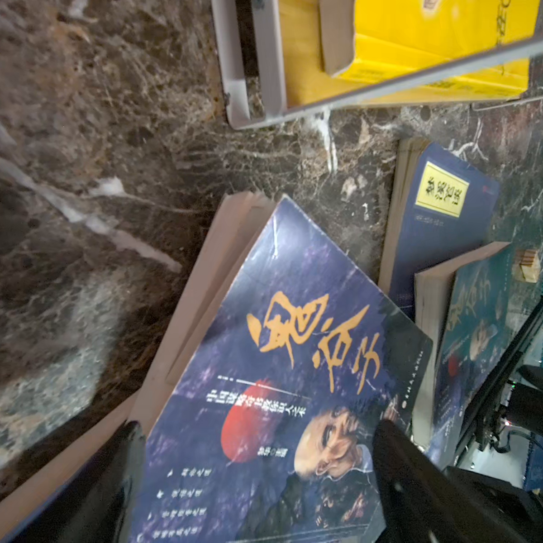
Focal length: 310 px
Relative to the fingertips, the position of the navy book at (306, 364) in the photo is higher.
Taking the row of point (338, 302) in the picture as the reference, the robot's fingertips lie below it.
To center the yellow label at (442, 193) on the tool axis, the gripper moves 6 inches right and 1 inch up.
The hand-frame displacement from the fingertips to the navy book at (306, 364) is 1 inch right, 1 inch down and 2 inches forward.
